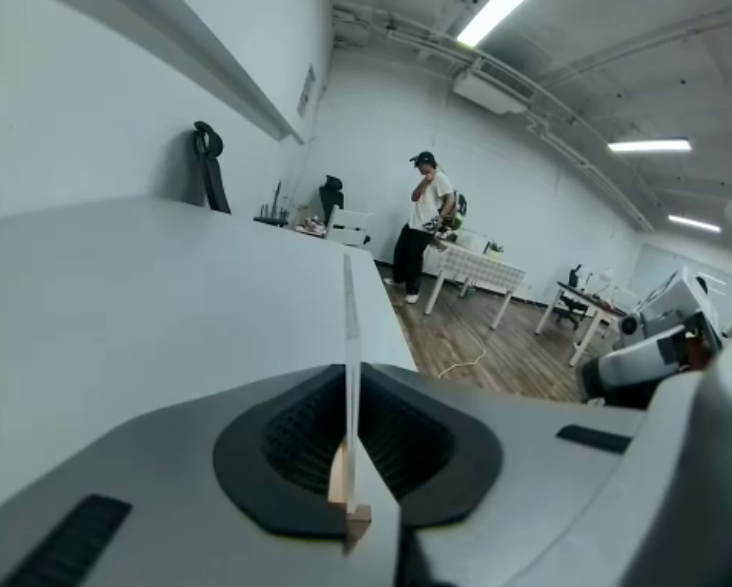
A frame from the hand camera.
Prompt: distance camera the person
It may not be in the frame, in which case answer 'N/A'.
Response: 2.36 m

